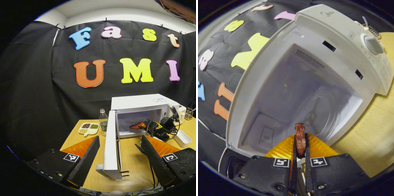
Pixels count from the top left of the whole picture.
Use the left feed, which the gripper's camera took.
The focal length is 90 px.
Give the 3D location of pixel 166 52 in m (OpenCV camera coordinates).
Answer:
(0.729, -0.628, 0.638)

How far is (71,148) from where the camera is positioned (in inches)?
3.99

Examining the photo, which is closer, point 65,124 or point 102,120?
point 102,120

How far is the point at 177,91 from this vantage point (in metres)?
0.69

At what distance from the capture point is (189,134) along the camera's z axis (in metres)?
0.28

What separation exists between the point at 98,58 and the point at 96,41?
236mm

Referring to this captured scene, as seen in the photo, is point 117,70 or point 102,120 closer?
point 102,120

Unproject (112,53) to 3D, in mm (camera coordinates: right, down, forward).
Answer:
(119, -508, 751)

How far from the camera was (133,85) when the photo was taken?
78.3 centimetres

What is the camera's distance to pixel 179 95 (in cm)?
68.8

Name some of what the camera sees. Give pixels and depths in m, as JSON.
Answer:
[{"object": "microwave oven", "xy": [144, 104], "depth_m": 0.410}]

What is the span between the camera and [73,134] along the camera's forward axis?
1.920ft

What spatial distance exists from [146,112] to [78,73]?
72.2cm

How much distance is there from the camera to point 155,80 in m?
0.73

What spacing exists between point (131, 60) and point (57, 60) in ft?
2.54

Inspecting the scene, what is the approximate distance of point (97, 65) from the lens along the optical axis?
78.6 cm

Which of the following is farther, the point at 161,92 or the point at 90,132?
the point at 161,92

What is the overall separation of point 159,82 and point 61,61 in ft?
3.46
